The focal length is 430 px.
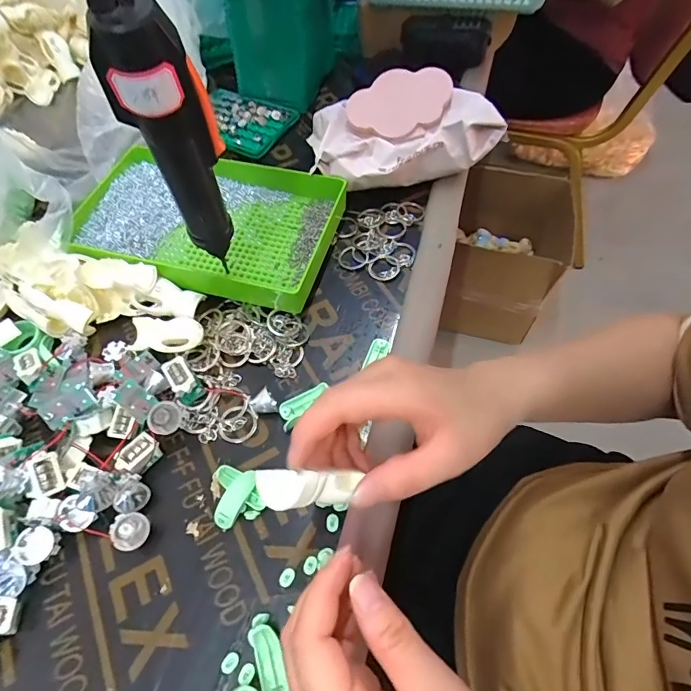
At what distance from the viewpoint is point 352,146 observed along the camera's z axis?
419mm

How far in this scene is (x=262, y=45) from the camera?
492mm

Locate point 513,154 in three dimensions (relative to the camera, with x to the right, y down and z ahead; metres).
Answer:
(0.573, -0.652, 1.477)

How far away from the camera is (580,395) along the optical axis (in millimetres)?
296

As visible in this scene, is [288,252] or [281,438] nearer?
[281,438]

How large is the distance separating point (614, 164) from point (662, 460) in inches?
59.96

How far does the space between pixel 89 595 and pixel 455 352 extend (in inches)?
40.10

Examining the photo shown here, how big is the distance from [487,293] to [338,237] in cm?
67.8

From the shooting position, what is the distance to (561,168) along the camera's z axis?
1.562m

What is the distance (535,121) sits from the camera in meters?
0.980

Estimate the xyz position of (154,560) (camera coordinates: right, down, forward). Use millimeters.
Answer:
(-128, 145, 289)

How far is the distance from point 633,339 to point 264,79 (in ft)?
1.631

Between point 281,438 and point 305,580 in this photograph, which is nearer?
point 305,580

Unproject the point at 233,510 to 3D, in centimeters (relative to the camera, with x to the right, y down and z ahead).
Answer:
(-7.7, 11.4, 29.7)

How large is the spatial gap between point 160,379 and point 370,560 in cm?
20.3

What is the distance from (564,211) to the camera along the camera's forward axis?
118.1 cm

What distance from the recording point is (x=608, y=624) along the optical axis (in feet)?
0.927

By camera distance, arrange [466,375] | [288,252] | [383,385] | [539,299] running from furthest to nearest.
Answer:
[539,299] → [288,252] → [466,375] → [383,385]

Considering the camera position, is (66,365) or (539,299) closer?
(66,365)

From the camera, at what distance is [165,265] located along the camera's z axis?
0.373m

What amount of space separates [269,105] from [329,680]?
0.566 meters

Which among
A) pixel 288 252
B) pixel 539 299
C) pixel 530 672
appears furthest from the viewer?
pixel 539 299

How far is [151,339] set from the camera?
1.195ft
